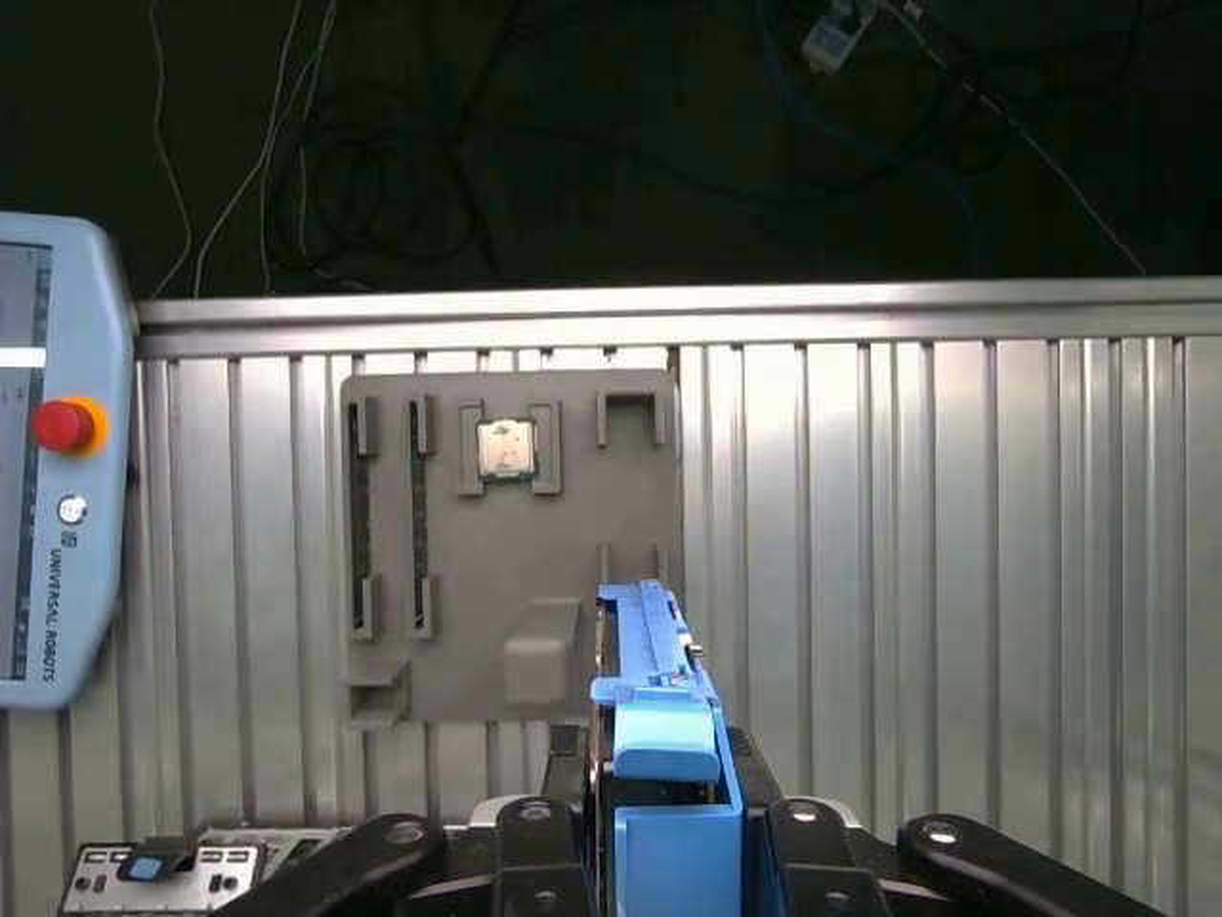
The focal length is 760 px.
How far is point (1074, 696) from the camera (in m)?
0.473
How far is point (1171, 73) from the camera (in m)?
1.285
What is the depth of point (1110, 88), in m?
1.286
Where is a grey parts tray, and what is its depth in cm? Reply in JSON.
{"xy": [510, 491], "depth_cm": 46.4}
